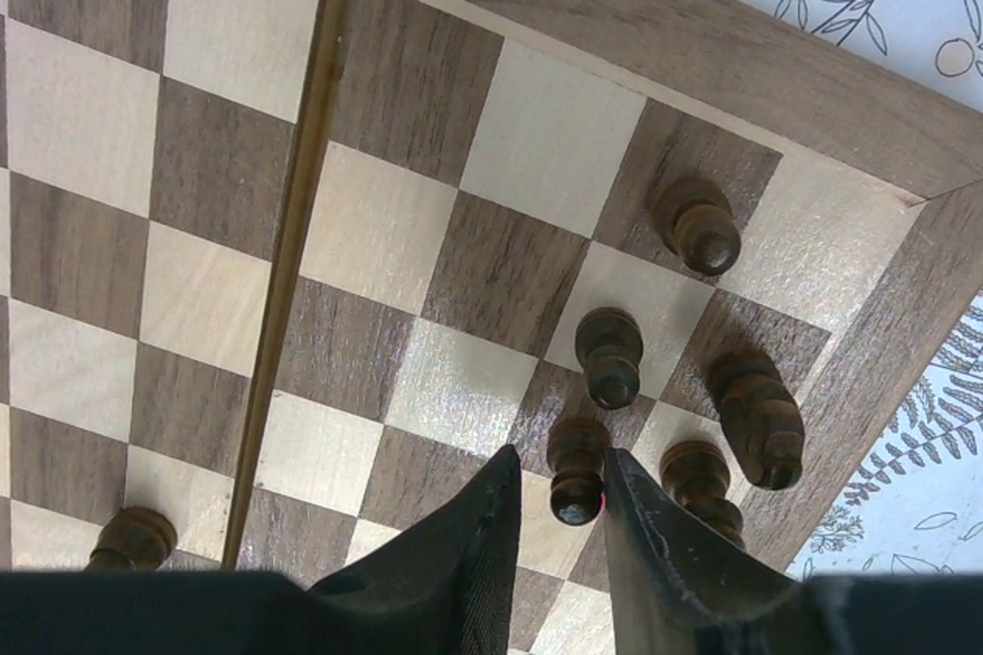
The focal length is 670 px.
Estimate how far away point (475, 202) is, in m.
0.142
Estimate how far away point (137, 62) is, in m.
0.131
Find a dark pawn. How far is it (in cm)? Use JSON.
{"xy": [607, 340], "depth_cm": 14.5}
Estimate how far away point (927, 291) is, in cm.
14.9
